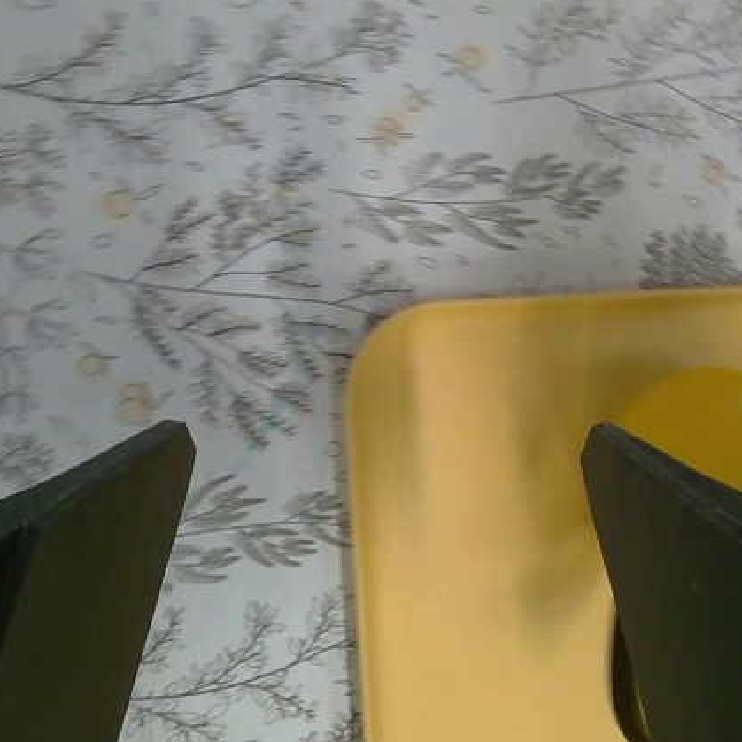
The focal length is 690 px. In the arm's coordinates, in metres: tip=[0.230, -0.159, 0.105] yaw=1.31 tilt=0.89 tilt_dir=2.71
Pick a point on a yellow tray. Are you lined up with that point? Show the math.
Yellow tray: at (475, 395)
Going straight down, the gripper lands at: (339, 407)
Offset right in the image: about 0.051 m
Offset up in the image: about 0.002 m
Image right, in the arm's axes = (cos(yaw), sin(yaw)) = (cos(1.31), sin(1.31)) = (0.258, 0.966)
Image up, in the arm's axes = (-sin(yaw), cos(yaw)) = (-0.966, 0.258)
Move = offset right * image right + offset up * image up = 0.051 * (0.258, 0.966) + 0.002 * (-0.966, 0.258) = (0.011, 0.050) m
Goal = tip + move = (0.230, -0.159) + (0.011, 0.050) = (0.241, -0.109) m
Length of the move = sqrt(0.011^2 + 0.050^2) = 0.051 m
Lined up (within 0.02 m)? 0.051 >= 0.02, so no
